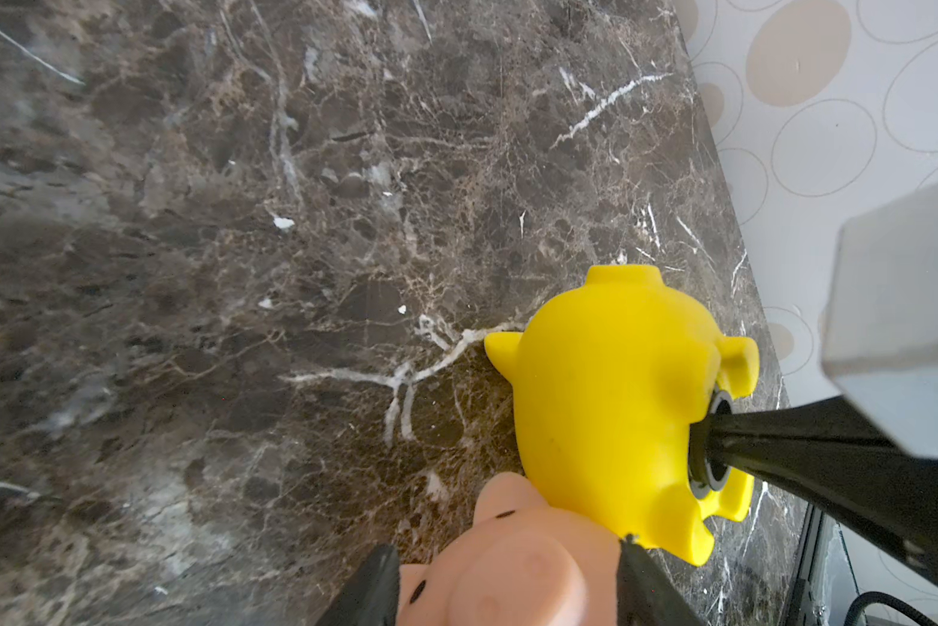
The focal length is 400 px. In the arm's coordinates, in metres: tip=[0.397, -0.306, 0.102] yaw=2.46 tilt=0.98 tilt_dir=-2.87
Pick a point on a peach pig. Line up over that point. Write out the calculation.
Peach pig: at (516, 608)
Spot straight below the gripper: (361, 523)
Offset right in the image ≈ 0.009 m
Offset up in the image ≈ -0.012 m
Image right, in the arm's axes = (cos(yaw), sin(yaw)) = (cos(2.46), sin(2.46)) = (-0.777, 0.630)
Image up, in the arm's axes = (-sin(yaw), cos(yaw)) = (-0.630, -0.777)
Move = offset right * image right + offset up * image up = 0.009 * (-0.777, 0.630) + (-0.012) * (-0.630, -0.777) = (0.001, 0.015) m
Target = tip + move = (0.397, -0.306) + (0.001, 0.015) = (0.398, -0.291) m
Length of the move = sqrt(0.001^2 + 0.015^2) = 0.015 m
Lined up before the move (within 0.02 m)? 0.015 < 0.02, so yes
